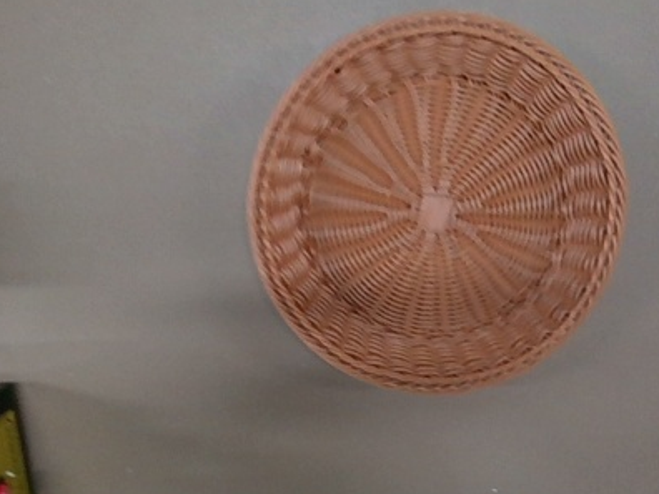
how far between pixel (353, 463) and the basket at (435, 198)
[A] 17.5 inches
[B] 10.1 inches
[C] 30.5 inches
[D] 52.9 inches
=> [B]
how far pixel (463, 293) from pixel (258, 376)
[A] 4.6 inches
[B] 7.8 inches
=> [B]
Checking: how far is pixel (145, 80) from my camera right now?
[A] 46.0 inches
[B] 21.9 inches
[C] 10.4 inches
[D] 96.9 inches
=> [B]
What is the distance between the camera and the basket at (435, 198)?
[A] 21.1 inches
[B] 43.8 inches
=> [A]
